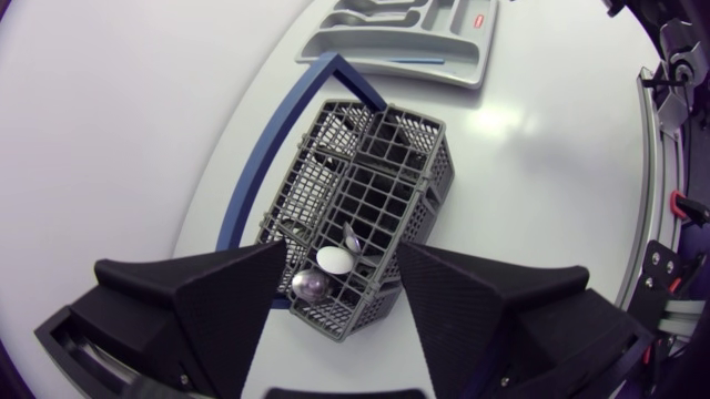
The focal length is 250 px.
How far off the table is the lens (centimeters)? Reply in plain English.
The camera is at 31.4 cm.
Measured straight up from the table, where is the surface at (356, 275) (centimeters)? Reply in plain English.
It's 11.7 cm up.
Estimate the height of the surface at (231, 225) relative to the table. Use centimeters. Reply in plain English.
It's 21.5 cm up.
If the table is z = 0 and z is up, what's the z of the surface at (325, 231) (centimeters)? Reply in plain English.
Its height is 11.9 cm.
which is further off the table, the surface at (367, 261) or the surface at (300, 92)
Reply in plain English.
It's the surface at (300, 92).
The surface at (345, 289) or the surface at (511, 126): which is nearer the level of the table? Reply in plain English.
It's the surface at (511, 126).
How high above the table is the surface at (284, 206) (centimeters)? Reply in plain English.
Its height is 11.5 cm.
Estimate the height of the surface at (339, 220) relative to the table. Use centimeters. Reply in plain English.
It's 11.7 cm up.
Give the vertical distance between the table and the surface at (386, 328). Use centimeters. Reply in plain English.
It's 0.0 cm up.
